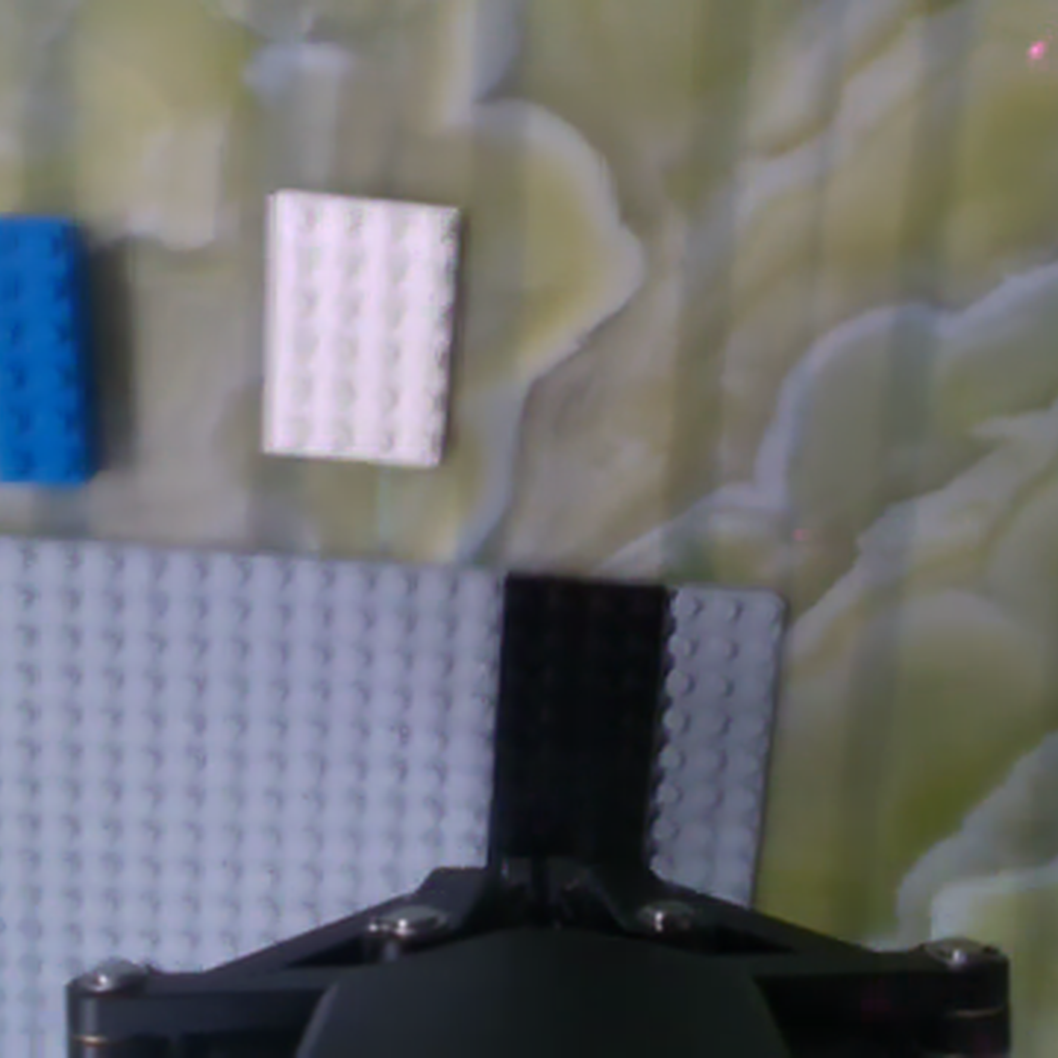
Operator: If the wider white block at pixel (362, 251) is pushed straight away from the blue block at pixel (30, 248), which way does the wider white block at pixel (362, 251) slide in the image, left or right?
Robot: right
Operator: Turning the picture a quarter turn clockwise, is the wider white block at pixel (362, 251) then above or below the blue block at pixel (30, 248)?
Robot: below
